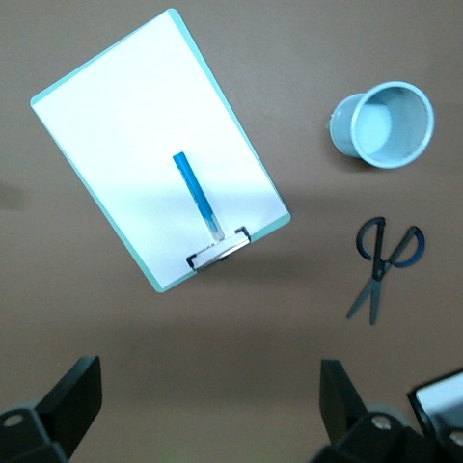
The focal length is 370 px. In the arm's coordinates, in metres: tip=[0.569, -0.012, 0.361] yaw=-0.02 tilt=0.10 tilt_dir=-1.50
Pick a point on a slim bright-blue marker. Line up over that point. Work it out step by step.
Slim bright-blue marker: at (179, 158)
Where the gripper would land: (225, 220)
Offset right in the image ≈ -0.058 m
Offset up in the image ≈ 0.085 m
Image right, in the arm's axes = (cos(yaw), sin(yaw)) = (cos(-0.02), sin(-0.02)) = (1.000, -0.020)
Image up, in the arm's axes = (-sin(yaw), cos(yaw)) = (0.020, 1.000)
Move = offset right × image right + offset up × image up = -0.058 × (1.000, -0.020) + 0.085 × (0.020, 1.000) = (-0.056, 0.086) m
Goal = tip + move = (0.569, -0.012) + (-0.056, 0.086) = (0.513, 0.074) m
Distance to move = √((-0.056)² + 0.086²) = 0.103 m
Lined up before moving (within 0.02 m)? 0.103 ≥ 0.02, so no
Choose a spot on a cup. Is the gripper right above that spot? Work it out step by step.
Cup: at (381, 125)
Where the gripper would land: (225, 220)
Offset right in the image ≈ 0.206 m
Offset up in the image ≈ 0.126 m
Image right, in the arm's axes = (cos(yaw), sin(yaw)) = (cos(-0.02), sin(-0.02)) = (1.000, -0.020)
Image up, in the arm's axes = (-sin(yaw), cos(yaw)) = (0.020, 1.000)
Move = offset right × image right + offset up × image up = 0.206 × (1.000, -0.020) + 0.126 × (0.020, 1.000) = (0.209, 0.122) m
Goal = tip + move = (0.569, -0.012) + (0.209, 0.122) = (0.778, 0.110) m
Distance to move = √(0.209² + 0.122²) = 0.242 m
Lined up (within 0.02 m)? 0.242 ≥ 0.02, so no
